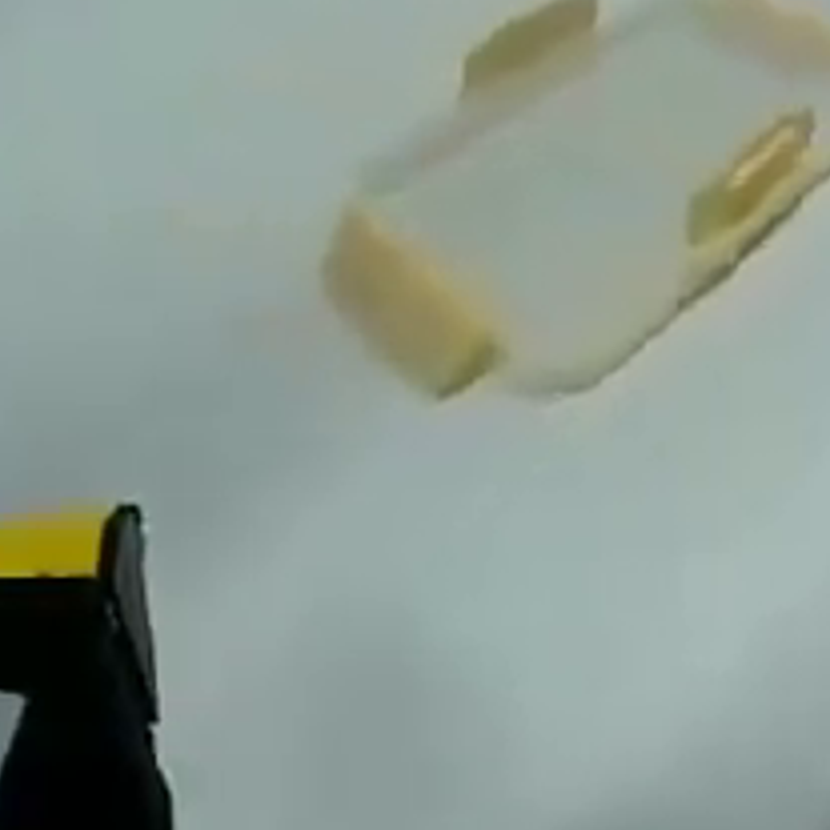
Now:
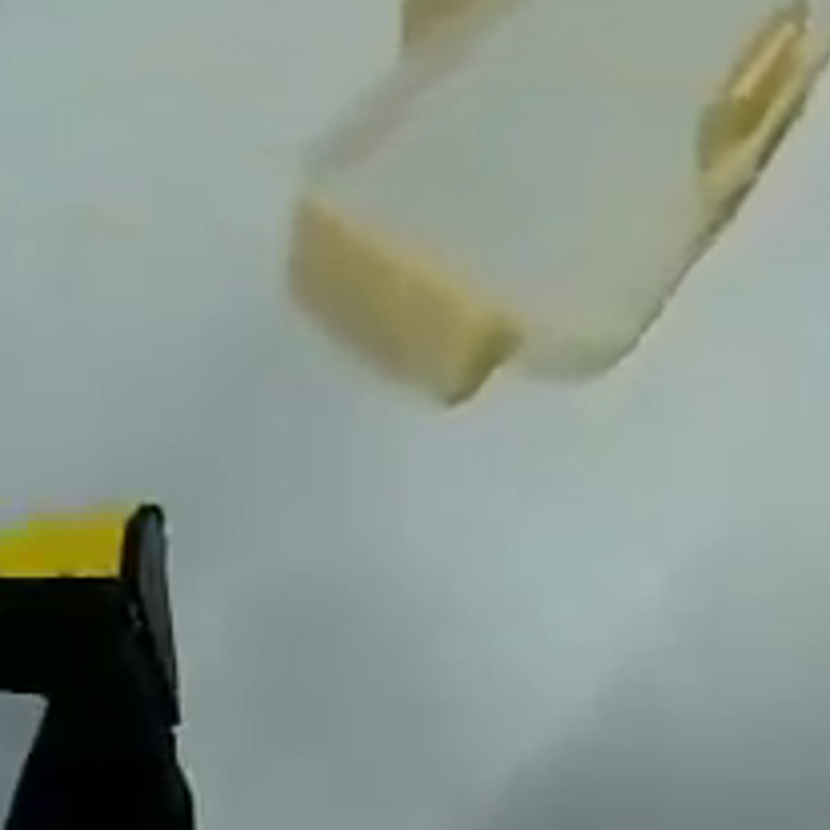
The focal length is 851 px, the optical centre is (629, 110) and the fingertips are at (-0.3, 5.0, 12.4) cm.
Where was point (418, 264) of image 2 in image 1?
[435, 280]
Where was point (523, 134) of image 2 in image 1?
[549, 188]
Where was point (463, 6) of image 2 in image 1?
[522, 68]
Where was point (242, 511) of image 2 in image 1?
[237, 476]
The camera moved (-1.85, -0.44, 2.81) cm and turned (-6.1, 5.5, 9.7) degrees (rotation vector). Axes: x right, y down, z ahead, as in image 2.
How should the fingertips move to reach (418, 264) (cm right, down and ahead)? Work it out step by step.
Match in image 1: (435, 280)
Lens distortion: small
With the camera's turn undone = (435, 280) rotated by (6.1, -5.5, -9.7) degrees = (376, 228)
Parallax in x = 376 - 418 = -42 px
Pixels from centre = 376 - 629 = -253 px
Depth = (focal length * move right - pixels from centre * move ahead) / parallax = (851 * (-1.85) - (-253) * 2.81) / (-42) = (-1574.35 - (-710.93)) / (-42) = -863.42 / (-42) = 20.6 cm
Right of the camera: about -5.3 cm
Down from the camera: about 3.8 cm
From the fingertips = (right, down, depth) - fingertips = (-5.3, 3.8, 20.6) - (-0.3, 5.0, 12.4) = (-5.0, -1.2, 8.2) cm
If I closed now, would that point be between the fingertips? no
